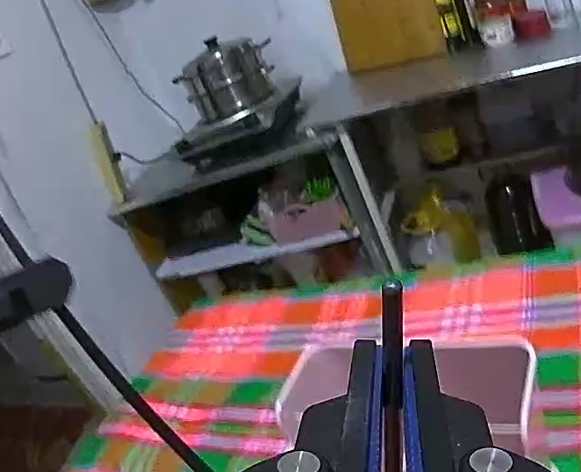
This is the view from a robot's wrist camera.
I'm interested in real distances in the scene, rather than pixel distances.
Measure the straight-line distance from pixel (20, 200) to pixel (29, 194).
Approx. 0.03 m.
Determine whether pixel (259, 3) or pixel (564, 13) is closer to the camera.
Pixel (564, 13).
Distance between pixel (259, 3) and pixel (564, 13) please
Approx. 0.93 m.
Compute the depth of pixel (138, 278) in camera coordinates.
Approx. 1.62 m.
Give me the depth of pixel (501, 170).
Approx. 1.57 m.
